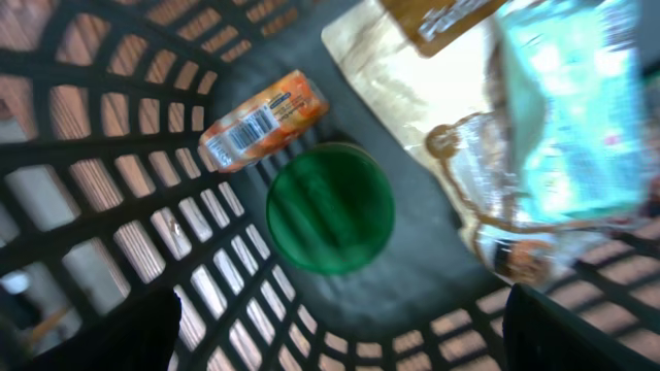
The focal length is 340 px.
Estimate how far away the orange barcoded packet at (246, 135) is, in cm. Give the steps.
Physical span: about 7.7 cm
Edges: (209, 161), (317, 89)
Span in pixels = sqrt((317 - 209)^2 + (161 - 89)^2) = 130 px
Depth = focal length * physical span / span in pixels = 340 * 7.7 / 130 = 20.1 cm
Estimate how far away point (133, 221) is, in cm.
15.1
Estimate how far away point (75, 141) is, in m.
0.140
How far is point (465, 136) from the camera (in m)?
0.216
